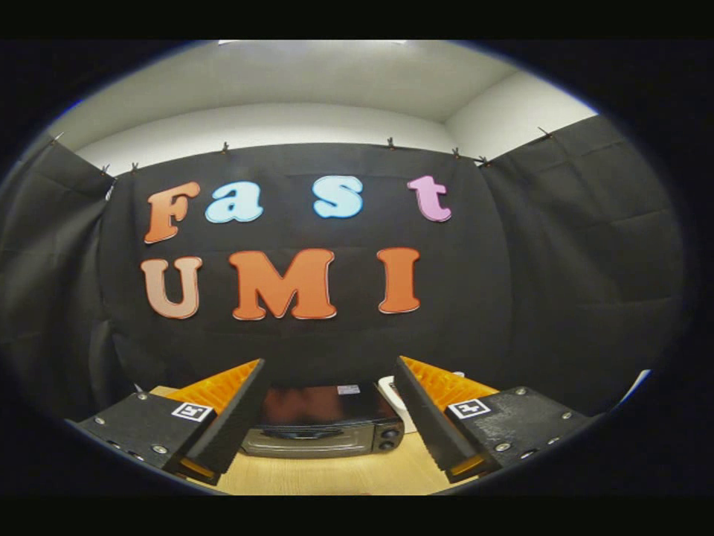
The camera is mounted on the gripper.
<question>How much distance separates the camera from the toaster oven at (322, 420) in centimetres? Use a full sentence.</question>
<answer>Judging by eye, the toaster oven at (322, 420) is 43.8 cm from the camera.</answer>
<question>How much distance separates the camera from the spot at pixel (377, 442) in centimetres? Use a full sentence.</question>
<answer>Judging by eye, the spot at pixel (377, 442) is 40.4 cm from the camera.</answer>
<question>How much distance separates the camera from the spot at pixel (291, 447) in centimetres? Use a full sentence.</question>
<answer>Judging by eye, the spot at pixel (291, 447) is 38.0 cm from the camera.</answer>
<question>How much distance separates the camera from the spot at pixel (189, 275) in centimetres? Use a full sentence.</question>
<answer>Judging by eye, the spot at pixel (189, 275) is 74.6 cm from the camera.</answer>
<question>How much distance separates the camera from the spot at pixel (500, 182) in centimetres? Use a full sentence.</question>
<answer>Judging by eye, the spot at pixel (500, 182) is 108.2 cm from the camera.</answer>
